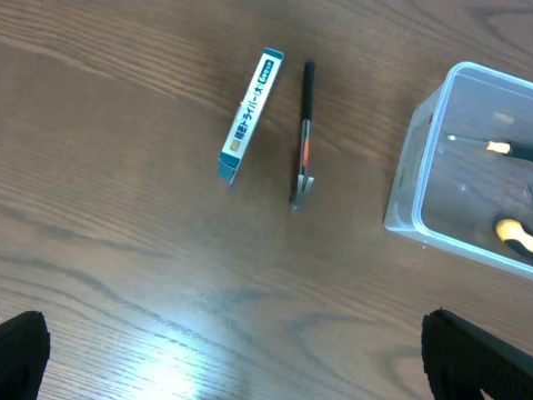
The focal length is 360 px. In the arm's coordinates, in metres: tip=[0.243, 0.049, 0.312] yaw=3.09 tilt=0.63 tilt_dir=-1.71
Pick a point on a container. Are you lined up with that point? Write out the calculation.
Container: pixel (461, 183)
Where the gripper would land, going straight down: (225, 278)
Gap right in the image: about 0.290 m
Gap up in the image: about 0.116 m
Image right, in the arm's axes = (cos(yaw), sin(yaw)) = (cos(3.09), sin(3.09)) = (-0.999, 0.052)
Image up, in the arm's axes = (-sin(yaw), cos(yaw)) = (-0.052, -0.999)
Move = gap right * image right + gap up * image up = 0.290 * (-0.999, 0.052) + 0.116 * (-0.052, -0.999) = (-0.296, -0.101) m
Goal = tip + move = (0.243, 0.049) + (-0.296, -0.101) = (-0.053, -0.052) m
Distance to move = sqrt((-0.296)^2 + (-0.101)^2) = 0.313 m
Lined up (within 0.02 m)? 0.313 >= 0.02, so no
